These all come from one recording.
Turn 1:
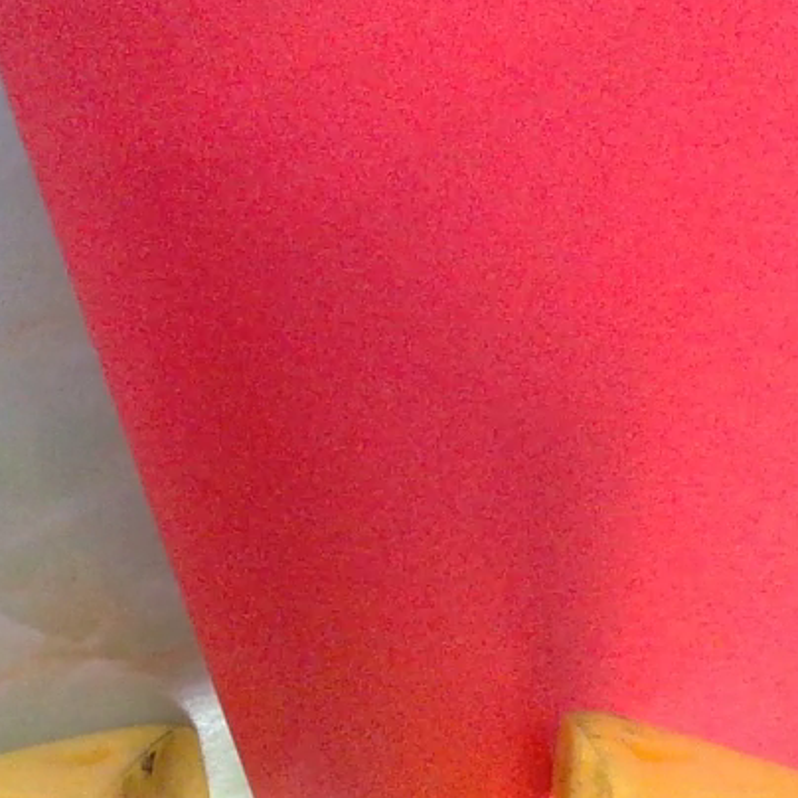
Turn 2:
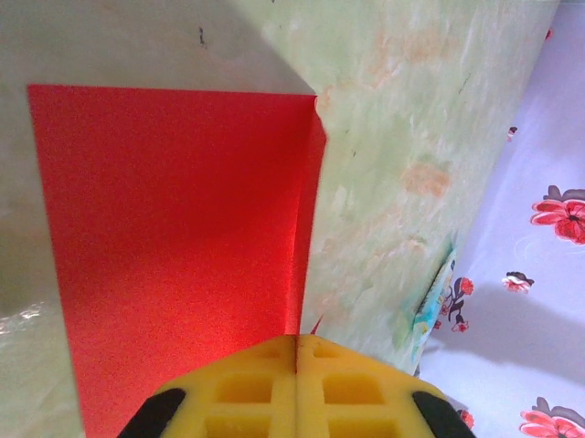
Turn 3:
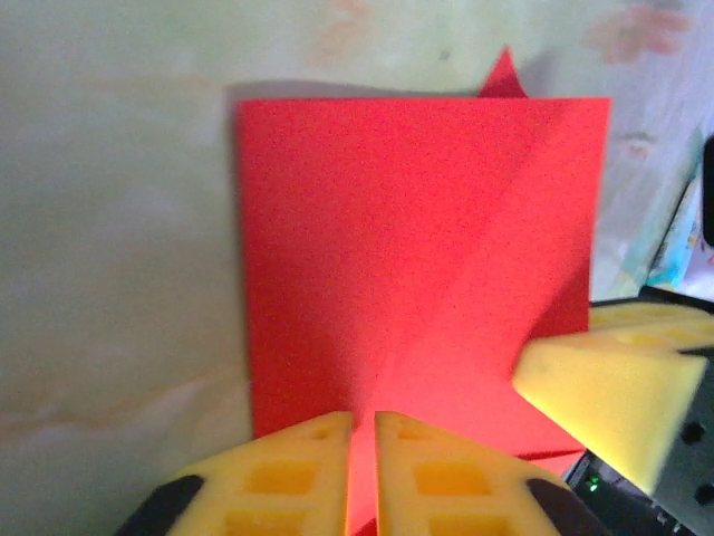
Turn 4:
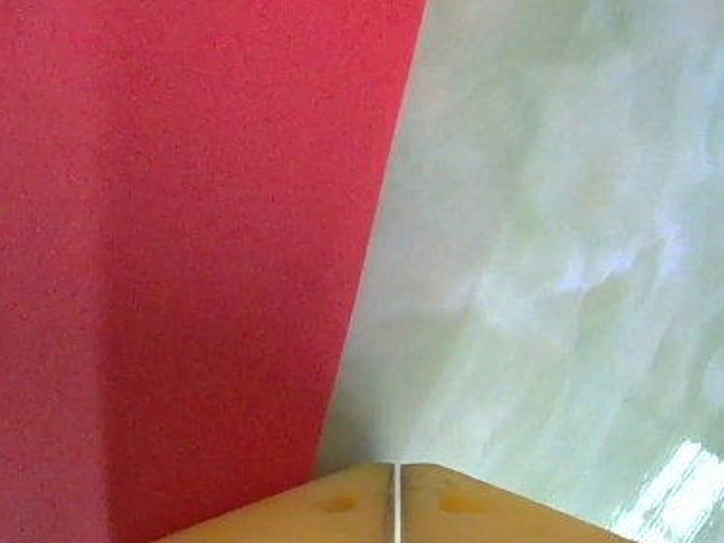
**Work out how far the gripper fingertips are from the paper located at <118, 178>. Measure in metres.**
Around 0.052 m

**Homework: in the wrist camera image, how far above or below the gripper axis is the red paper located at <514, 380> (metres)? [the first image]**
0.039 m up

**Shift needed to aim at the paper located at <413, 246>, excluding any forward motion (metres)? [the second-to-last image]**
0.010 m right and 0.033 m up

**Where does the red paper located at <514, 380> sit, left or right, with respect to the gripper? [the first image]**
Right

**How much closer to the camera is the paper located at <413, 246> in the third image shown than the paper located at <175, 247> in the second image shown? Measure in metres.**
0.022 m

